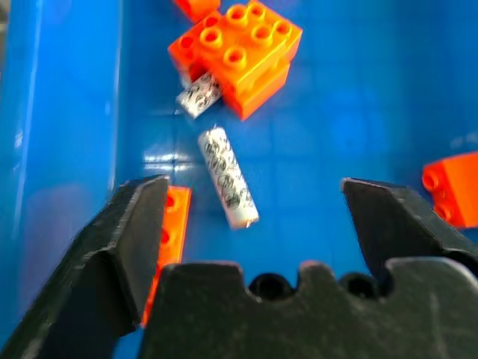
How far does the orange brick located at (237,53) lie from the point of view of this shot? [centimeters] about 13.7 cm
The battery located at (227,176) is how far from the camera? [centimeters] about 14.3 cm
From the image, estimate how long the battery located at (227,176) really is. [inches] about 2.1 in
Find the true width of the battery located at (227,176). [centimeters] about 1.5 cm
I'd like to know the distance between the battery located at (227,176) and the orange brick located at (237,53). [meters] about 0.058 m
